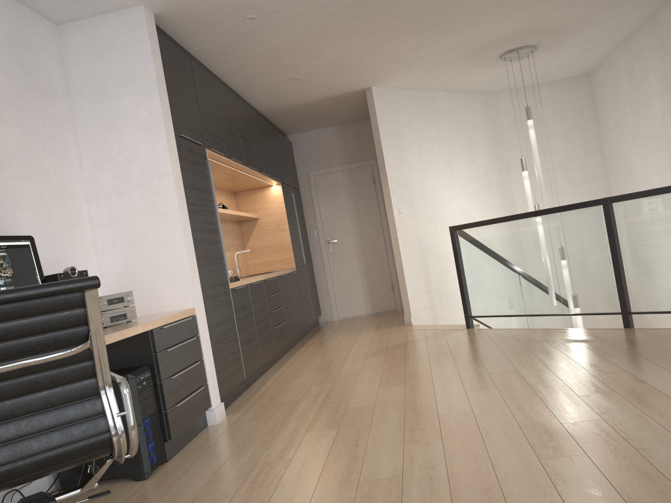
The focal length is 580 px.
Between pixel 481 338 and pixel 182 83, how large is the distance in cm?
317

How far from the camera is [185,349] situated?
3424 millimetres

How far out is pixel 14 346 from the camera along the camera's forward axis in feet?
5.37

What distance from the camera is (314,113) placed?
23.8 feet

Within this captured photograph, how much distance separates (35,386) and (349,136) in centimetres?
682

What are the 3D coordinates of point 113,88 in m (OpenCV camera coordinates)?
(-1.43, -1.04, 3.72)

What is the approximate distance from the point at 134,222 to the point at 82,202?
352mm

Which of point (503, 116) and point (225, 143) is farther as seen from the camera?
point (503, 116)

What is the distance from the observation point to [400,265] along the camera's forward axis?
651 cm

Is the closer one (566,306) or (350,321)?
(566,306)

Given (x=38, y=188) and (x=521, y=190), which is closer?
(x=38, y=188)

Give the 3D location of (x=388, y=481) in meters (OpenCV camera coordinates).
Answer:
(0.21, 0.92, 2.33)

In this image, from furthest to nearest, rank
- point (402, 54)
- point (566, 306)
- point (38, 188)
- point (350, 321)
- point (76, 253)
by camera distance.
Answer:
1. point (350, 321)
2. point (402, 54)
3. point (566, 306)
4. point (76, 253)
5. point (38, 188)

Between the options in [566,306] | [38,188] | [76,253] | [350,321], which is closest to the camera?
[38,188]

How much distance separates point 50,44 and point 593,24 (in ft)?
15.8

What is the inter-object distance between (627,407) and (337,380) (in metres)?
2.13

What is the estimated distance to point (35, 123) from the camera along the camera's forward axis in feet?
11.0

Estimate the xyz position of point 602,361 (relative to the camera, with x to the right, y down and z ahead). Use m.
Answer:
(1.64, 0.68, 3.56)

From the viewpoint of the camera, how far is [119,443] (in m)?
1.79

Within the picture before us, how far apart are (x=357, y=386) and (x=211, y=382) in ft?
3.27

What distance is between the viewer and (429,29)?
5016mm

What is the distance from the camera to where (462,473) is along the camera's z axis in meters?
2.27

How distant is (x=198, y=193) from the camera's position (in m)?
4.09
